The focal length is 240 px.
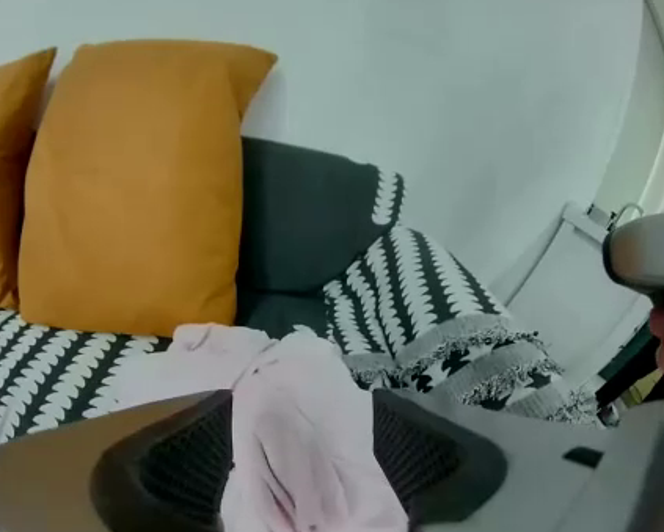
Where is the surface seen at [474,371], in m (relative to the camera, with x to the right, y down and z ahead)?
(0.171, 0.120, 0.249)

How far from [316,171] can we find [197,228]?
264 mm

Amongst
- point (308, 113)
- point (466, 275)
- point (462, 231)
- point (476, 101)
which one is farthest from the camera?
point (462, 231)

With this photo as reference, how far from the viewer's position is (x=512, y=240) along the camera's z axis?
78.5 centimetres

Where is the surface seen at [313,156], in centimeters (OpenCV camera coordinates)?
(-3.4, -22.0, 45.0)

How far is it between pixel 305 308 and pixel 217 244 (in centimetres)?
23.5

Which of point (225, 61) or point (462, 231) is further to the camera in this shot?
point (462, 231)

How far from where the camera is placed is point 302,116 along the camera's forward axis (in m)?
0.43

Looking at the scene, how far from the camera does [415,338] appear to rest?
33.6 cm

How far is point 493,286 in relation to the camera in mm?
906

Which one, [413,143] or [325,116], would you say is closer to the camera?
[325,116]

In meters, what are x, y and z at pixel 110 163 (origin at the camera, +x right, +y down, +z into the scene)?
(-0.272, -0.135, 0.210)

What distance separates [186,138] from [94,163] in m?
0.13

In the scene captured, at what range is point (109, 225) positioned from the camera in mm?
220

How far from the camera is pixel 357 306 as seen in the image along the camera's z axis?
50.6 centimetres

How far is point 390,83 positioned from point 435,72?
0.12 metres

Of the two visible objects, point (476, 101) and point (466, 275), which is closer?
point (466, 275)

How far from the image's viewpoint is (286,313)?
0.44 meters

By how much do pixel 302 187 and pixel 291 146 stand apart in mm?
91

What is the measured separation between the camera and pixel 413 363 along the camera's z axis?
325 millimetres

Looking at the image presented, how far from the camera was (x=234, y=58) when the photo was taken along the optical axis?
0.27 meters

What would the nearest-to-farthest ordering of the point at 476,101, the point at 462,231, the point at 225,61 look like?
the point at 225,61 < the point at 476,101 < the point at 462,231

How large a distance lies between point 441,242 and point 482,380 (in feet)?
1.74
